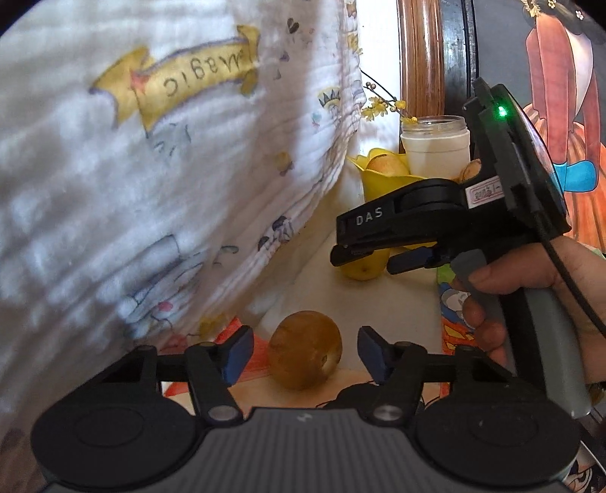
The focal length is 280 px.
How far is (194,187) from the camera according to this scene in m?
0.075

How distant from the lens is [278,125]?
0.165 meters

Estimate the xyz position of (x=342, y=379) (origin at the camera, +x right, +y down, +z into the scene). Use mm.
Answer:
(24, 76, 173)

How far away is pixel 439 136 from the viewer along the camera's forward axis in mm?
246

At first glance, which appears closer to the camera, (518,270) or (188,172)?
(188,172)

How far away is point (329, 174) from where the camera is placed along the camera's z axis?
0.247 metres

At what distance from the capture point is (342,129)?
0.258m

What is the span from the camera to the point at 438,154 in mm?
255

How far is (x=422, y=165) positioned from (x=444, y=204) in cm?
17.1

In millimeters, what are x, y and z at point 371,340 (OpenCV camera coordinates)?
(27, 31, 109)

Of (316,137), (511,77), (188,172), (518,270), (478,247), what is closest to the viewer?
(188,172)

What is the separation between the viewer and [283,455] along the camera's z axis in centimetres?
4.7

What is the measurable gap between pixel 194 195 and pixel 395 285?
22.6cm

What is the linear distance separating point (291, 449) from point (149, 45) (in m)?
0.095

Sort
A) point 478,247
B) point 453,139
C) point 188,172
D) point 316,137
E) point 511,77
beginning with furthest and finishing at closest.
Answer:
point 511,77
point 453,139
point 316,137
point 478,247
point 188,172

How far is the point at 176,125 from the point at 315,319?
131mm

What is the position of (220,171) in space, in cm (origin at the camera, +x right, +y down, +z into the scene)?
(-2.7, -2.9, 8.4)

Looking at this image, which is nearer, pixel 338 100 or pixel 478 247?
pixel 478 247

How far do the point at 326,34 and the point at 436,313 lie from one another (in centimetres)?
26.3

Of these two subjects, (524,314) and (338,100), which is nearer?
(524,314)

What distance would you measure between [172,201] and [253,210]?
8.9cm

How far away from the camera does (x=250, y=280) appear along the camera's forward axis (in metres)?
0.161

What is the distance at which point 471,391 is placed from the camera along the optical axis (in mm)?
60
